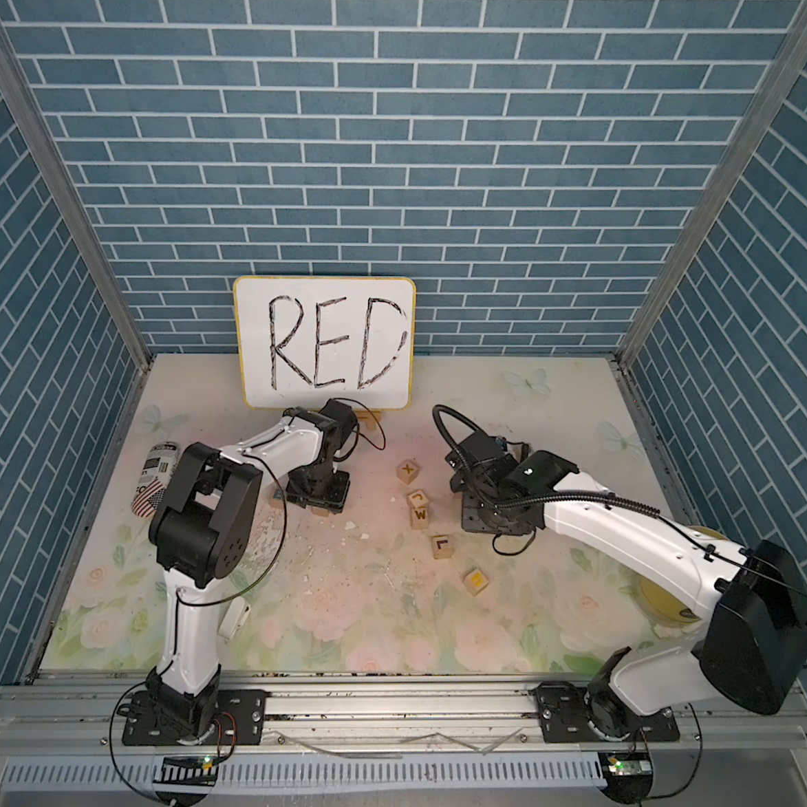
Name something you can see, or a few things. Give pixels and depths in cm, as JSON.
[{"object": "wooden block purple L", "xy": [442, 546], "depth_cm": 90.2}, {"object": "wooden block yellow letter", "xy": [476, 580], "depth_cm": 86.0}, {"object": "wooden block letter X", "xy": [406, 471], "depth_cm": 99.8}, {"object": "white whiteboard yellow frame", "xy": [306, 343], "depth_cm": 101.1}]
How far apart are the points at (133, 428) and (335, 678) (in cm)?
65.8
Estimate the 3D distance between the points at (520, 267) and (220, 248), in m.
0.630
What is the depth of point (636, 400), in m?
1.215
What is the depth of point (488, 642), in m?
0.825
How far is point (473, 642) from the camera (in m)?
0.825
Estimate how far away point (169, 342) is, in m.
1.233
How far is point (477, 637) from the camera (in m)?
0.828
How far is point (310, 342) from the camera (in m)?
1.010
